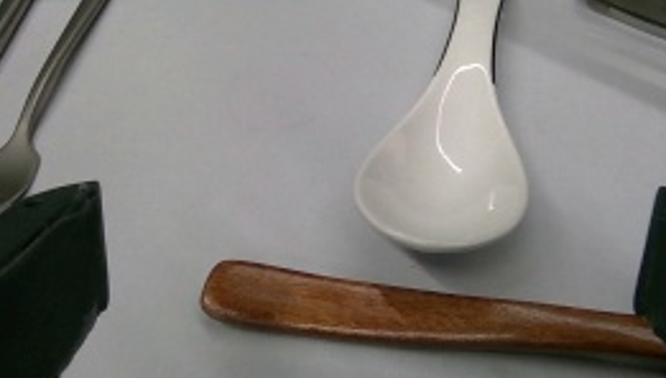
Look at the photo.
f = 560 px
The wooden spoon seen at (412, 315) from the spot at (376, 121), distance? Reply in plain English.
Close to 6.8 centimetres.

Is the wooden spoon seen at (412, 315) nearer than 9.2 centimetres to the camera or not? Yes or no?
no

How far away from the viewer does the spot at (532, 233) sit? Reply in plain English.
14.6 centimetres or so.

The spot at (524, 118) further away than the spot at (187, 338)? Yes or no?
yes

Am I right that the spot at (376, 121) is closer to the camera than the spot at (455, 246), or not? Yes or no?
no

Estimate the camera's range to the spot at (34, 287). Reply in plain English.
Somewhere near 6.7 centimetres.

